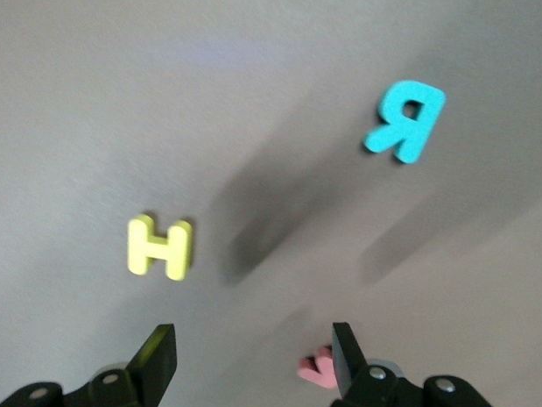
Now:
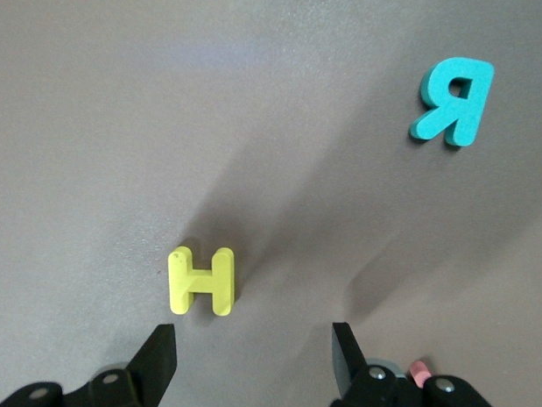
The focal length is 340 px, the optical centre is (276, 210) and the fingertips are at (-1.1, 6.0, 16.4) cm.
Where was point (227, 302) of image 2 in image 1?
[181, 269]
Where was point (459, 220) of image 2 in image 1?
[395, 225]
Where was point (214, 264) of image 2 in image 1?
[172, 236]
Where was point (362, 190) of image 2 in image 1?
[312, 187]
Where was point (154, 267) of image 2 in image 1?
[117, 229]
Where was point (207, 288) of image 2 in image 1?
[163, 255]
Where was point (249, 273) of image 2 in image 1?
[203, 245]
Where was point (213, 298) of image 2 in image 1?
[168, 264]
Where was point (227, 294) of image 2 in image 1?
[182, 262]
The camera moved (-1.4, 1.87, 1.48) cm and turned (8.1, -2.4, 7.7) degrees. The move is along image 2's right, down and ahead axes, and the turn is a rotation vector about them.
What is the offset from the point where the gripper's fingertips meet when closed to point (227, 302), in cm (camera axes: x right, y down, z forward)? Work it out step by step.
Same point in image 1: (181, 269)
Lens distortion: small
Corrected for the turn = (181, 269) rotated by (-8.1, 2.4, -7.7) degrees = (205, 331)
Shift in y = 331 - 302 = 29 px
Pixels from centre = 331 - 210 = 121 px
Depth = (focal length * move down - pixels from centre * move ahead) / shift = (340 * 1.87 - 121 * 1.48) / 29 = (635.8 - 179.08) / 29 = 456.72 / 29 = 15.7 cm
Right of the camera = (x - centre x) * depth / focal length = (227 - 276) * 15.7 / 340 = -2.3 cm
Down from the camera = (y - centre y) * depth / focal length = (302 - 210) * 15.7 / 340 = 4.2 cm
From the fingertips = (right, down, depth) - fingertips = (-2.3, 4.2, 15.7) - (-1.1, 6.0, 16.4) = (-1.2, -1.8, -0.7) cm
Would closing now pinch that exact spot? maybe
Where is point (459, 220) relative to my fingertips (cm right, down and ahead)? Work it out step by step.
Same point in image 1: (395, 225)
Lens distortion: small
Corrected for the turn = (395, 225) rotated by (-8.1, 2.4, -7.7) degrees = (417, 257)
Shift in x = 417 - 459 = -42 px
Pixels from centre = 417 - 276 = 141 px
Depth = (focal length * move right - pixels from centre * move ahead) / shift = (340 * (-1.4) - 141 * 1.48) / (-42) = (-476 - 208.68) / (-42) = -684.68 / (-42) = 16.3 cm
Right of the camera = (x - centre x) * depth / focal length = (459 - 276) * 16.3 / 340 = 8.8 cm
Down from the camera = (y - centre y) * depth / focal length = (220 - 210) * 16.3 / 340 = 0.5 cm
From the fingertips = (right, down, depth) - fingertips = (8.8, 0.5, 16.3) - (-1.1, 6.0, 16.4) = (9.9, -5.5, -0.1) cm
Would closing now pinch that exact spot? no
